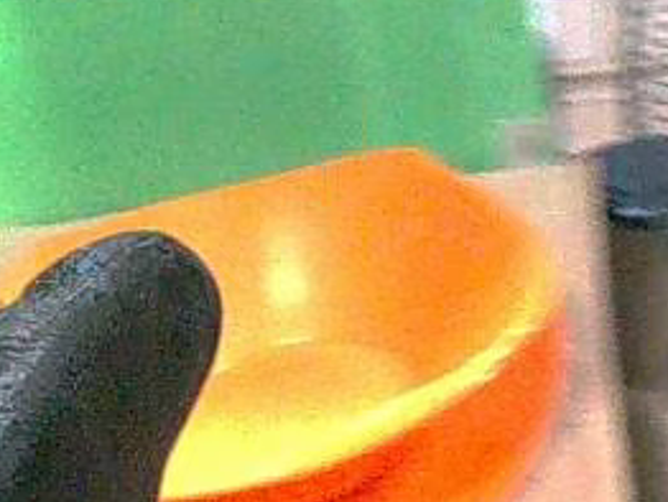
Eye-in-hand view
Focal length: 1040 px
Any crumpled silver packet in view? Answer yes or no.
No.
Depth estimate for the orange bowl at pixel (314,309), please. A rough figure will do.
38 centimetres.
